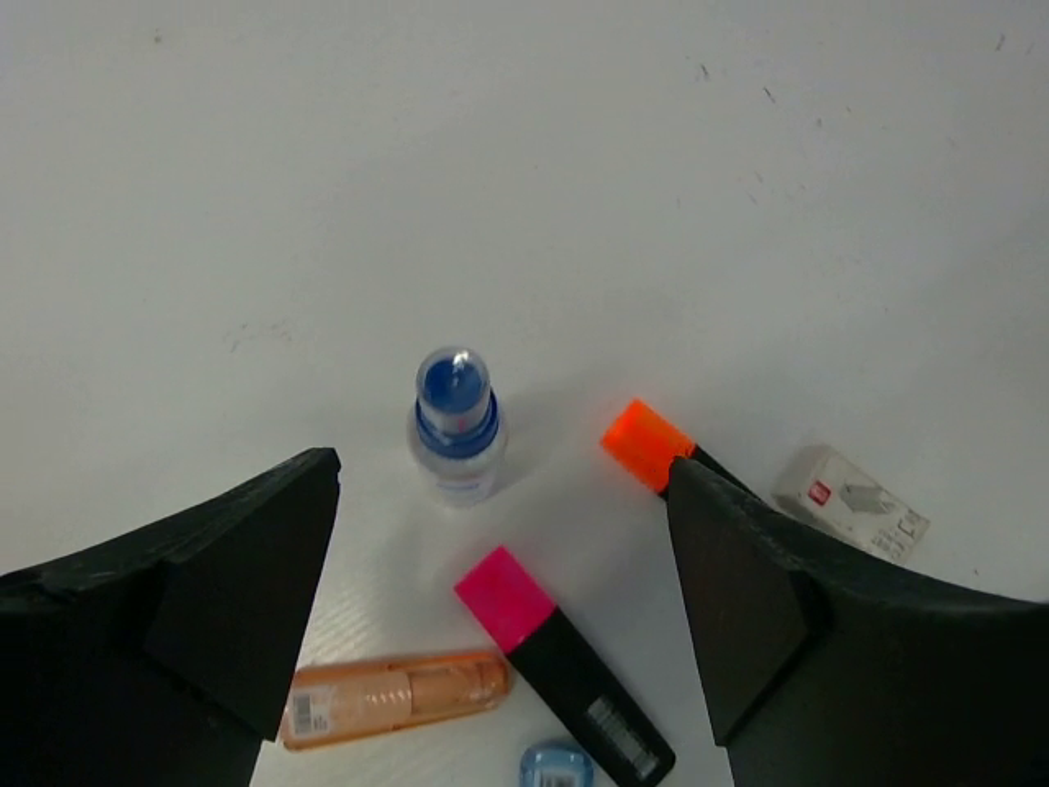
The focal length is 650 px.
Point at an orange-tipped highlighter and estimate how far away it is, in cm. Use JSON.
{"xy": [646, 446], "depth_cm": 26.6}
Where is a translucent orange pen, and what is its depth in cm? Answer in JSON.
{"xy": [394, 696], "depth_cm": 23.5}
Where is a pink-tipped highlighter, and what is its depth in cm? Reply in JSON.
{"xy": [558, 664], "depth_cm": 24.1}
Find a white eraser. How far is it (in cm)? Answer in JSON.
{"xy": [851, 504], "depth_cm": 26.5}
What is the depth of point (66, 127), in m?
0.299
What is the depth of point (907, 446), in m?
0.292
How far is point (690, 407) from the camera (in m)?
0.288
